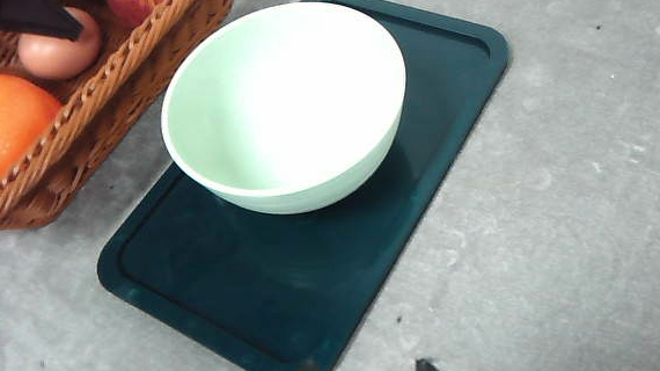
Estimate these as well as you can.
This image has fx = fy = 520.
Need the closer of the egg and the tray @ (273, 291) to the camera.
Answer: the tray
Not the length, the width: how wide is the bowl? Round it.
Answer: 13 centimetres
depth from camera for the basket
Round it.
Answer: 31 centimetres
